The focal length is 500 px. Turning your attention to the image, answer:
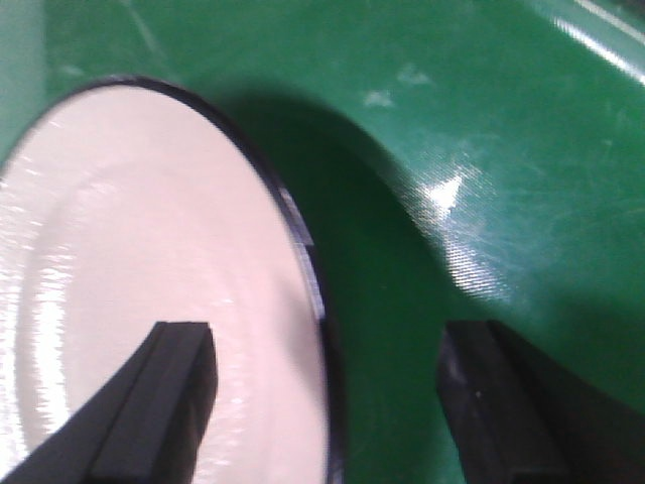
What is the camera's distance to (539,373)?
8.8 cm

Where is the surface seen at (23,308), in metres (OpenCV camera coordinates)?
(-0.141, 0.038, 0.238)

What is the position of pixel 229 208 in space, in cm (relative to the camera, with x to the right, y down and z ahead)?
(-3.0, -0.6, 16.3)

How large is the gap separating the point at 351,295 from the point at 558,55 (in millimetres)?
98

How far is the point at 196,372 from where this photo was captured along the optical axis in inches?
3.64

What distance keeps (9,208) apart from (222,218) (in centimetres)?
12.5

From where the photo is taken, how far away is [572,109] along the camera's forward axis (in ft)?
0.47

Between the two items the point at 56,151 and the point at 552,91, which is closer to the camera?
the point at 552,91

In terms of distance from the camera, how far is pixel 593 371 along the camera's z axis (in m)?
0.14

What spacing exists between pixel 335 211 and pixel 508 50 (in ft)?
0.25

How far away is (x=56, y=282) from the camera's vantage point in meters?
0.24

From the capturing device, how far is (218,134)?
154 millimetres

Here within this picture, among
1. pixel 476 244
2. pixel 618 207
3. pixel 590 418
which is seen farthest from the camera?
pixel 476 244

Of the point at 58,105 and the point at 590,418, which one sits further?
the point at 58,105

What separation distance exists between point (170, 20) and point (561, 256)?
19.8cm

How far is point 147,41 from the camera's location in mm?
243

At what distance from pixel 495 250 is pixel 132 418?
117 millimetres

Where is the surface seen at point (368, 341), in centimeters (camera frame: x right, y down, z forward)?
(1.6, 3.9, 17.1)

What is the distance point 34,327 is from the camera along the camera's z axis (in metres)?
0.25

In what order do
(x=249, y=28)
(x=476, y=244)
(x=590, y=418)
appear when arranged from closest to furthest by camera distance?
(x=590, y=418), (x=476, y=244), (x=249, y=28)

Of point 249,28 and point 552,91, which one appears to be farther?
point 249,28

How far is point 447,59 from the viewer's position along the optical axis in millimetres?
165

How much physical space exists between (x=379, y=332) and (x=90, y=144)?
13.3cm
